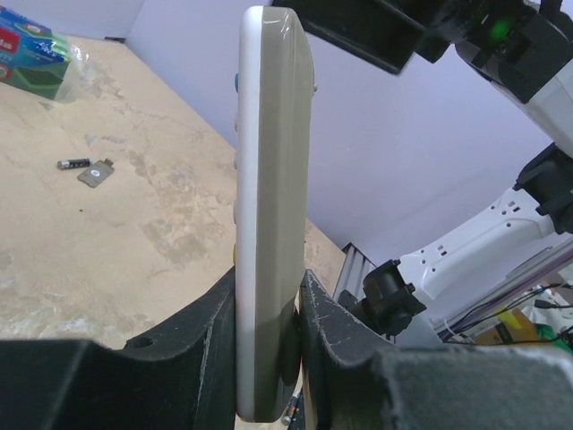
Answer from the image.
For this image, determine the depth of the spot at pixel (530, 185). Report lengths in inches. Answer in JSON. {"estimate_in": 17.5}
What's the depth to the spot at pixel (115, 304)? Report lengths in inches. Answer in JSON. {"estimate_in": 14.2}
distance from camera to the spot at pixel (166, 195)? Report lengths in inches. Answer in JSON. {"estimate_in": 20.9}
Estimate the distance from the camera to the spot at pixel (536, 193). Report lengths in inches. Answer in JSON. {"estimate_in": 17.2}
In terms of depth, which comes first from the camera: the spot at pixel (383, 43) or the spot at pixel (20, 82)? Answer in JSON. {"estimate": "spot at pixel (383, 43)"}
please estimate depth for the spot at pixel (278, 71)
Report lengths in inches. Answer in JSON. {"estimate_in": 3.7}
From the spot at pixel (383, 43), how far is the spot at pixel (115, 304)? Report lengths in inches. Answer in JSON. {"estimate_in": 13.6}
